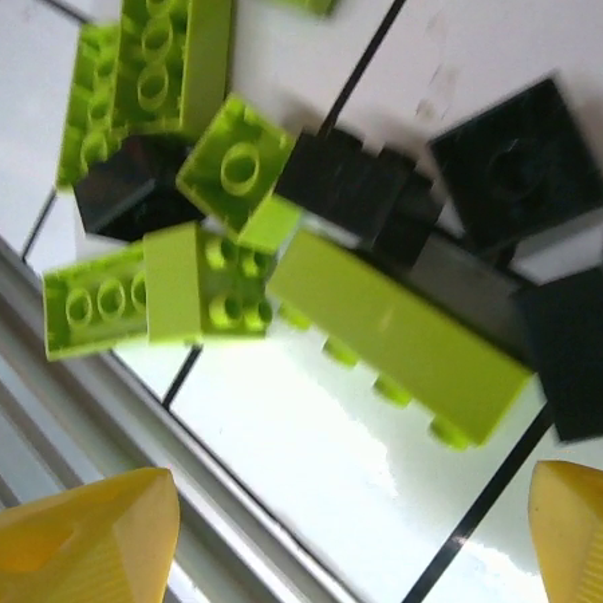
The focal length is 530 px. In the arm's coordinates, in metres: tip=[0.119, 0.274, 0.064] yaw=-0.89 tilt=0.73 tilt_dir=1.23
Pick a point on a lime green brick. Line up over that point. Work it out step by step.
Lime green brick: at (176, 11)
Where the gripper would land: (435, 452)
Error right in the image ≈ -0.074 m
Error up in the image ≈ 0.139 m
Image right, in the arm's axes = (cos(yaw), sin(yaw)) = (cos(-0.89), sin(-0.89)) = (0.629, -0.777)
Image up, in the arm's axes = (-sin(yaw), cos(yaw)) = (0.777, 0.629)
Move = error right × image right + error up × image up = -0.074 × (0.629, -0.777) + 0.139 × (0.777, 0.629) = (0.061, 0.145) m
New position = tip + move = (0.119, 0.274) + (0.061, 0.145) = (0.180, 0.419) m
Distance to move = √(0.061² + 0.145²) = 0.157 m
Lined up to begin with (within 0.02 m)? 0.157 ≥ 0.02, so no
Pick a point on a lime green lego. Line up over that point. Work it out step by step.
Lime green lego: at (429, 359)
Where the gripper would land: (435, 452)
Error right in the image ≈ 0.009 m
Error up in the image ≈ 0.024 m
Image right, in the arm's axes = (cos(yaw), sin(yaw)) = (cos(-0.89), sin(-0.89)) = (0.629, -0.777)
Image up, in the arm's axes = (-sin(yaw), cos(yaw)) = (0.777, 0.629)
Move = error right × image right + error up × image up = 0.009 × (0.629, -0.777) + 0.024 × (0.777, 0.629) = (0.024, 0.008) m
New position = tip + move = (0.119, 0.274) + (0.024, 0.008) = (0.143, 0.282) m
Distance to move = √(0.024² + 0.008²) = 0.025 m
Lined up to begin with (within 0.02 m)? 0.025 ≥ 0.02, so no
